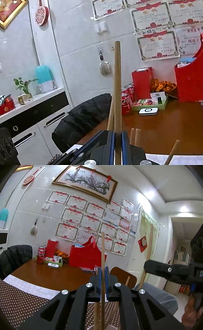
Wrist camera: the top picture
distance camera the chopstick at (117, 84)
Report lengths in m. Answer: 0.156m
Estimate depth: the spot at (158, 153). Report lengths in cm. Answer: 41.6cm
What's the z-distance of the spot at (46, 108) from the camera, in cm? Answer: 129.2cm
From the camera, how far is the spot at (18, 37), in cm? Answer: 143.0cm
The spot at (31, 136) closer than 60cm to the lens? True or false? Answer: False
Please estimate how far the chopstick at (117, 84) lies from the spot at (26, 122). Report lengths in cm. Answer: 119.3cm
